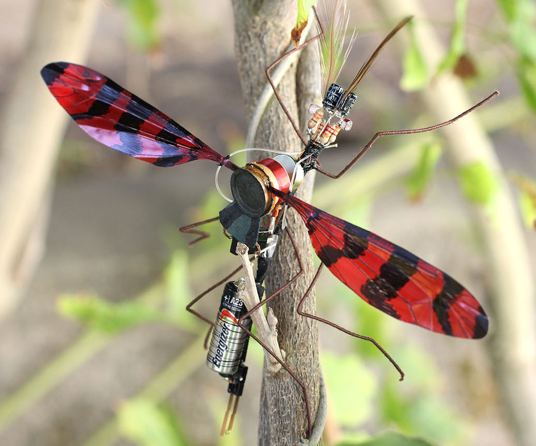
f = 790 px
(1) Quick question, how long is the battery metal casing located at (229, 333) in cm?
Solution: about 2.8 centimeters
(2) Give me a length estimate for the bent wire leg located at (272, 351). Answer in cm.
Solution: about 5.9 centimeters
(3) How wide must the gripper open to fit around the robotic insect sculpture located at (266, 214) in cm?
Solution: about 14.8 centimeters
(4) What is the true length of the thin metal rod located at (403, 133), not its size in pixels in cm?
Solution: about 5.5 centimeters
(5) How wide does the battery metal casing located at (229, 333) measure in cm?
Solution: about 1.1 centimeters
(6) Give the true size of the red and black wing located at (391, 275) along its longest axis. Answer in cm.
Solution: about 7.3 centimeters
